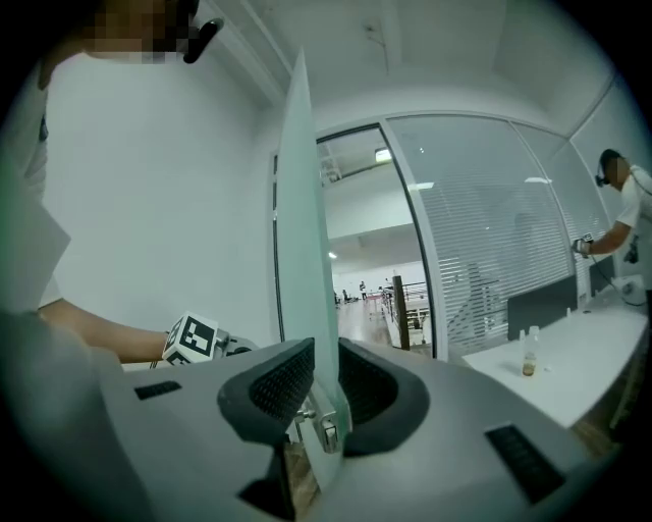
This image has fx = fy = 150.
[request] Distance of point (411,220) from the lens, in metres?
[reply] 0.758 metres
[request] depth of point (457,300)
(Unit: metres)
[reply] 0.615 metres
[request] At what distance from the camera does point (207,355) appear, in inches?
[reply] 6.8 inches
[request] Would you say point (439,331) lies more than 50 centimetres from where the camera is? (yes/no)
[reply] Yes
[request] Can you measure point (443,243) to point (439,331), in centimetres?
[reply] 44.1 centimetres
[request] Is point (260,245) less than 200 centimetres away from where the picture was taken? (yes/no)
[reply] Yes
